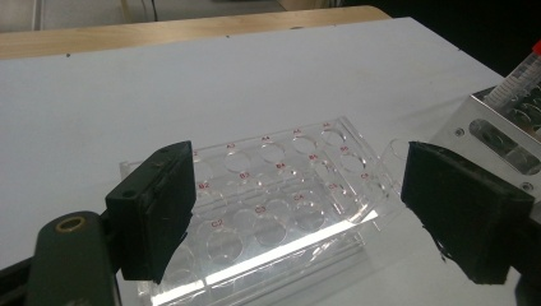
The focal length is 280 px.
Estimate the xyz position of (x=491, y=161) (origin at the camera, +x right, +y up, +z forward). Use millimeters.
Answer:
(209, -8, 257)

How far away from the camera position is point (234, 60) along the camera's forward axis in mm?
363

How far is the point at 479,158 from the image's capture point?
0.871 feet

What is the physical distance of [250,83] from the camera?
0.336 meters

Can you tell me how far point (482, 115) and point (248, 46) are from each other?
28.9cm

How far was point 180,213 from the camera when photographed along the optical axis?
8.5 cm

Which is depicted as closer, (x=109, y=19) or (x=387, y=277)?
(x=387, y=277)

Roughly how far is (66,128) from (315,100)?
25.9cm

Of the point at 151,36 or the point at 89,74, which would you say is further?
the point at 151,36

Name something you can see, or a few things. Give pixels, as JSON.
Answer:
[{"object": "clear plastic rack", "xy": [281, 185]}]

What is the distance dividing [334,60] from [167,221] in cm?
38.1

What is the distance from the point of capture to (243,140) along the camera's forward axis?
0.593 feet

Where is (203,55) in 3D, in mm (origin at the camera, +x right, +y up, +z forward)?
(-85, 126, 359)

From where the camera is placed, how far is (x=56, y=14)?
1.632 m

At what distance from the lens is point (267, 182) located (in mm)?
162

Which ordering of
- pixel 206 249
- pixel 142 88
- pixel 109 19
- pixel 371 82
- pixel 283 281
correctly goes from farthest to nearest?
pixel 109 19, pixel 371 82, pixel 142 88, pixel 283 281, pixel 206 249

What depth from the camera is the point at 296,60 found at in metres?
0.387

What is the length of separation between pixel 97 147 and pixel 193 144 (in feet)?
0.270
